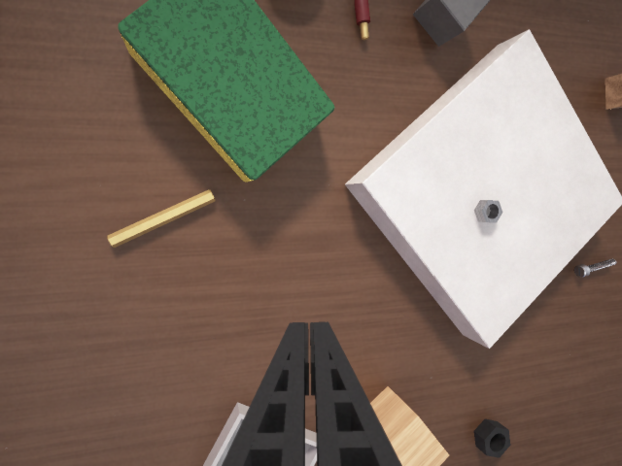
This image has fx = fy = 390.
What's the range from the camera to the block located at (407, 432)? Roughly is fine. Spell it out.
twenty-seven centimetres
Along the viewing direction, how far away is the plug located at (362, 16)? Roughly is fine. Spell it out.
twenty-seven centimetres
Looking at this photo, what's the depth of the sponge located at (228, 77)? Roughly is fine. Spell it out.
twenty-two centimetres
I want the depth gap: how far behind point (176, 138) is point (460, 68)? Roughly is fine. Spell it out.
five centimetres
